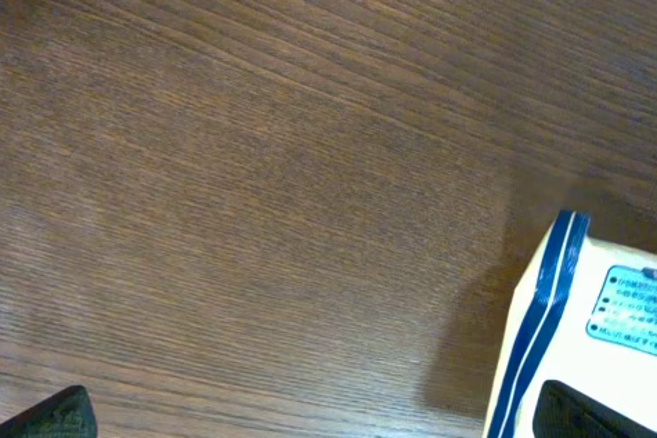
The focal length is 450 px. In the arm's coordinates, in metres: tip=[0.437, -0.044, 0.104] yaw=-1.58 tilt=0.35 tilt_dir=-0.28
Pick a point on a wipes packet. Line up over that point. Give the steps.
Wipes packet: pixel (618, 317)
Spot straight below the gripper: (291, 293)
Gap right in the picture ≈ 0.142 m
Gap up in the picture ≈ -0.006 m
Picture right, in the arm's axes = (cos(yaw), sin(yaw)) = (cos(-1.58), sin(-1.58)) = (-0.009, -1.000)
Picture up, in the arm's axes = (-sin(yaw), cos(yaw)) = (1.000, -0.009)
Move = gap right * picture right + gap up * picture up = 0.142 * (-0.009, -1.000) + (-0.006) * (1.000, -0.009) = (-0.007, -0.142) m
Target = tip + move = (0.437, -0.044) + (-0.007, -0.142) = (0.430, -0.186) m
Distance to move = sqrt((-0.007)^2 + (-0.142)^2) = 0.142 m
Lined up before moving (within 0.02 m)? 0.142 >= 0.02, so no
